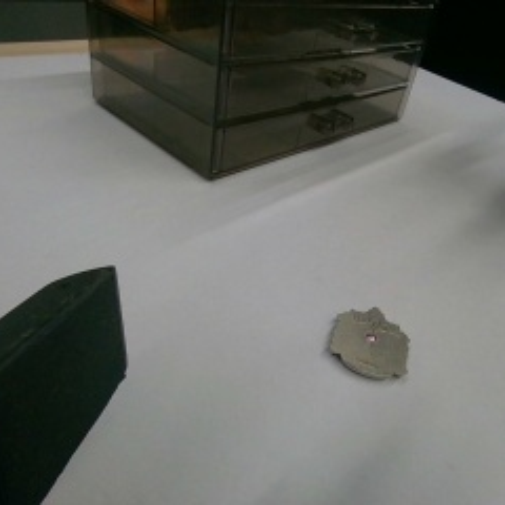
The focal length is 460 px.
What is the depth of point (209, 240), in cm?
23.7
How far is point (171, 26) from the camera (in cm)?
25.4
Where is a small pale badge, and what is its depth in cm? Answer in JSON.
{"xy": [369, 341], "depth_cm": 20.0}
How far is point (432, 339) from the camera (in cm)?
21.3
